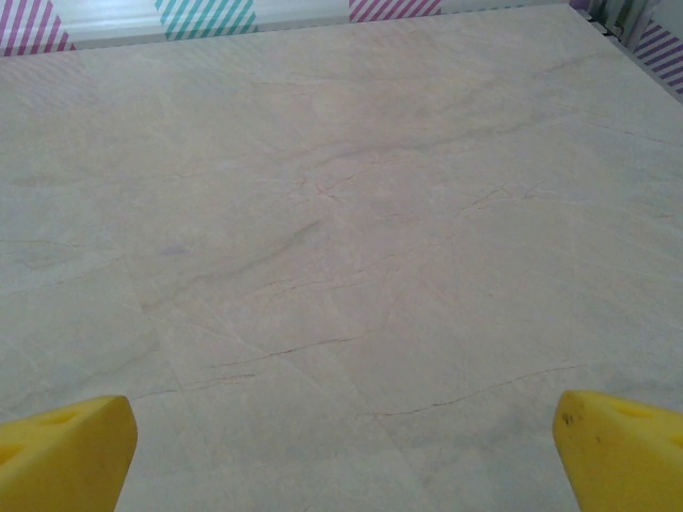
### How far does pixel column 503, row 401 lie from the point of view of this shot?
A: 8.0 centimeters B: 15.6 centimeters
B

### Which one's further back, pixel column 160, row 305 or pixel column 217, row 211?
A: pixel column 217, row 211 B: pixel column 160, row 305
A

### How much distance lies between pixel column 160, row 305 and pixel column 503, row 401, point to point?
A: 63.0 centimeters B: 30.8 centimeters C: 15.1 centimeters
C

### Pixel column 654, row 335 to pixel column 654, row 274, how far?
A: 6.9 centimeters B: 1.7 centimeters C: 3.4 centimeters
C

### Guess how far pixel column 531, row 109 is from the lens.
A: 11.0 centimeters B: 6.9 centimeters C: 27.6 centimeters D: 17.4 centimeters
C

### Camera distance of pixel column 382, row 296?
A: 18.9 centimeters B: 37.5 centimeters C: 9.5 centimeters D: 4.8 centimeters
A

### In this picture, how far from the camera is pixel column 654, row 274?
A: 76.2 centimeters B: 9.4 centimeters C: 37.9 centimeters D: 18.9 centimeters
D

